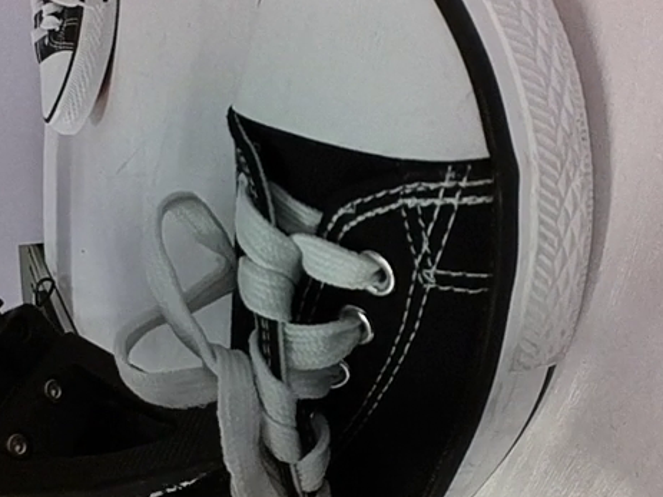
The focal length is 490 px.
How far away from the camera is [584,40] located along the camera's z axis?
0.086 metres

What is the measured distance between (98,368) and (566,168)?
13.6 centimetres

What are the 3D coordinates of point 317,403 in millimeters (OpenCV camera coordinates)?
(-3, 37, 113)

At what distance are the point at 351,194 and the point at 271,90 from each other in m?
0.030

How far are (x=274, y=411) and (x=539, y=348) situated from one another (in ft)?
0.182

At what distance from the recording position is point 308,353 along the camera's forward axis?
0.326 ft

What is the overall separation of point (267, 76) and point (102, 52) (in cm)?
25.6

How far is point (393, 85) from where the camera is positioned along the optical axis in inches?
3.12

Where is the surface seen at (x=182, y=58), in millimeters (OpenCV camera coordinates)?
(-71, -92, 218)

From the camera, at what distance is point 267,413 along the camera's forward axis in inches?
4.02

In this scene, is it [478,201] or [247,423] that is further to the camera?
[247,423]

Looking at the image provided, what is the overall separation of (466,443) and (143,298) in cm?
24.5

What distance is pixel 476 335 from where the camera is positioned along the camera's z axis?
3.26 inches

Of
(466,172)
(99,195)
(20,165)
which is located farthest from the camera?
(20,165)

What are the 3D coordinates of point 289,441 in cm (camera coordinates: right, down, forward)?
(-0.9, 4.2, 10.1)

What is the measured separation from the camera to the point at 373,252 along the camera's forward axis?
0.091 metres

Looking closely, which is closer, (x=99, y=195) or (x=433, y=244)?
(x=433, y=244)

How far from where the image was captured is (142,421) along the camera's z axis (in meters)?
0.139

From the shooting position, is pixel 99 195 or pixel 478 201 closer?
pixel 478 201

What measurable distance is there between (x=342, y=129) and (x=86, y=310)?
0.417 meters

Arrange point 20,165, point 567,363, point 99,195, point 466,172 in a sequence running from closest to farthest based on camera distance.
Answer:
point 466,172, point 567,363, point 99,195, point 20,165

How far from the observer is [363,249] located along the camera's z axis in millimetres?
93

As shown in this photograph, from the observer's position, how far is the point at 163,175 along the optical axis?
0.245 m
